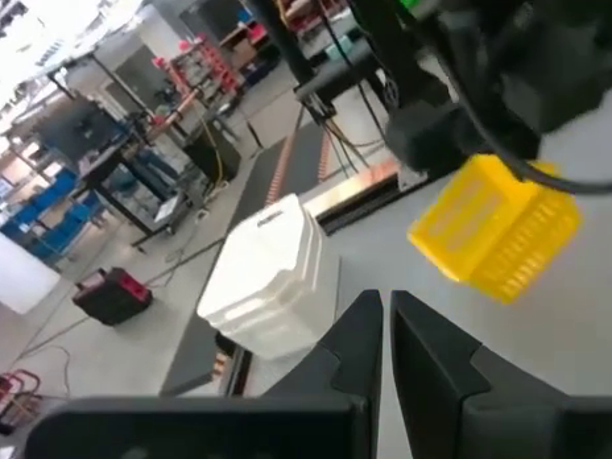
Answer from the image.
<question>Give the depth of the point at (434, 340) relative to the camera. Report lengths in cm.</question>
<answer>7cm</answer>
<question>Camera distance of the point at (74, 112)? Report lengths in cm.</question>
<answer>410cm</answer>
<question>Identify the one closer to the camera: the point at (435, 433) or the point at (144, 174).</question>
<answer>The point at (435, 433)</answer>
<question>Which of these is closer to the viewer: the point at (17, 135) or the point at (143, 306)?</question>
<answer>The point at (143, 306)</answer>
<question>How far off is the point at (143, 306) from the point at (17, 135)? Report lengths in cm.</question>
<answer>255cm</answer>
